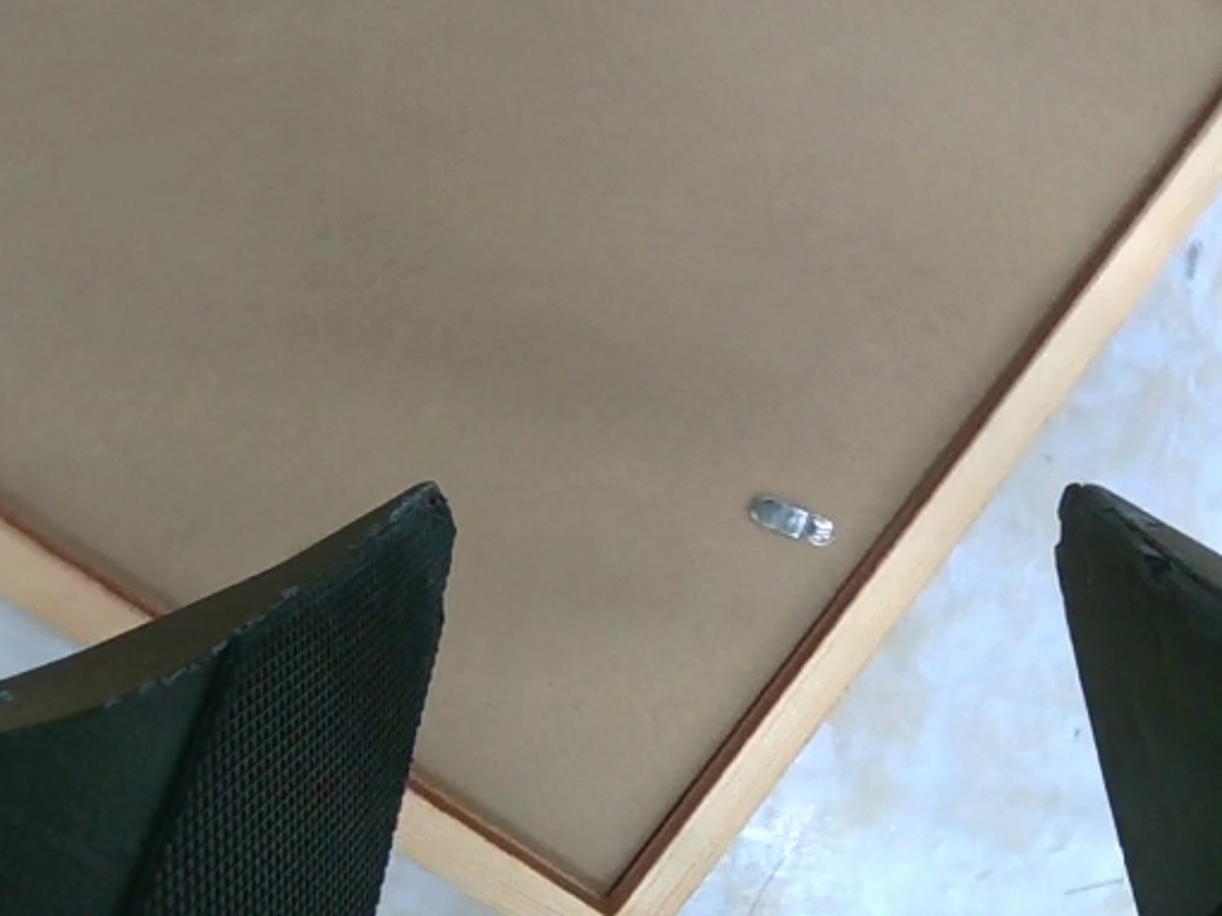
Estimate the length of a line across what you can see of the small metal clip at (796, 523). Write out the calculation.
Actual size ~ 2.3 cm
Opposite edges: (752, 506), (833, 537)
Apparent size = sqrt((833 - 752)**2 + (537 - 506)**2) = 87 px
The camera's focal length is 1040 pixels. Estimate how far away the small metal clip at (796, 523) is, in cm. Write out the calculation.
Depth = focal length * actual size / apparent size = 1040 * 2.3 / 87 = 27.5 cm
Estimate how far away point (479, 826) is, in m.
0.262
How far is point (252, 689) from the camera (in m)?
0.090
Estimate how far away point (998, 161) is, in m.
0.284
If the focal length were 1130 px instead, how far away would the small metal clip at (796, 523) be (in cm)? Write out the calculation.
Depth = focal length * actual size / apparent size = 1130 * 2.3 / 87 = 29.9 cm
